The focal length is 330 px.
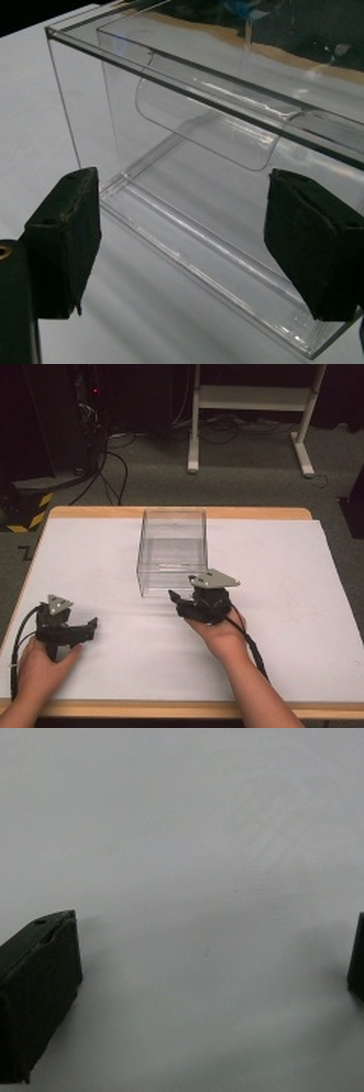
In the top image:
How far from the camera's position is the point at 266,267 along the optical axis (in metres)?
0.188

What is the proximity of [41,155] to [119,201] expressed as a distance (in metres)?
0.083

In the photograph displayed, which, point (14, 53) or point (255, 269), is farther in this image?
point (14, 53)

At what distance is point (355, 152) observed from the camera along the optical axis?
0.282ft

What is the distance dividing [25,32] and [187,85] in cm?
40.8

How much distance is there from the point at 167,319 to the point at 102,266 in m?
0.048

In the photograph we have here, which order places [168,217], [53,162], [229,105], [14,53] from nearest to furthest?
[229,105], [168,217], [53,162], [14,53]

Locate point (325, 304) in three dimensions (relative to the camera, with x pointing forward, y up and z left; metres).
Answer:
(0.080, -0.029, -0.033)

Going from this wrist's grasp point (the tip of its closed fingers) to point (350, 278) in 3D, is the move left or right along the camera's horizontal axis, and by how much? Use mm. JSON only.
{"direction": "right", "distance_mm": 38}

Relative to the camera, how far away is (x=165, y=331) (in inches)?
6.41

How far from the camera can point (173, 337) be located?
0.161 meters

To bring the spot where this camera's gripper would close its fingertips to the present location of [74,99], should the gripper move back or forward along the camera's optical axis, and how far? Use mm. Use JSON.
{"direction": "forward", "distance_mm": 49}

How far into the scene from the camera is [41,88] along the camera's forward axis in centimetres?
32.2

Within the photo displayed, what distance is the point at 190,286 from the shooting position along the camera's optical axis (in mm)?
181

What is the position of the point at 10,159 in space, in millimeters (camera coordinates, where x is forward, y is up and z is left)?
(247, 17, 135)

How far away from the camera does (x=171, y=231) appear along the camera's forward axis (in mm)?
205

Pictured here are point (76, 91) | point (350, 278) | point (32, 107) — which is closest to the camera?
point (350, 278)

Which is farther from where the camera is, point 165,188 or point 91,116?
point 165,188

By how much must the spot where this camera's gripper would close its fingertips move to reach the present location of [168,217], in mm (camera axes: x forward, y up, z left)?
(99, -16, 8)

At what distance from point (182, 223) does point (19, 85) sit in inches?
9.46

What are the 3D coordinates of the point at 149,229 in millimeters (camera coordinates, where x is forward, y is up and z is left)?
(205, -30, 21)

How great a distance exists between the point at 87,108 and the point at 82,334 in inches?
4.48

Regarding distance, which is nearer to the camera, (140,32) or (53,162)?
(140,32)

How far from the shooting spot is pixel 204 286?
0.594ft

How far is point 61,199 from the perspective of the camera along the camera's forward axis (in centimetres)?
8.2

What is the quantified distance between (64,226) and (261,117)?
6.3cm

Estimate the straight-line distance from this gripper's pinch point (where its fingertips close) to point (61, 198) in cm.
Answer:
4.3
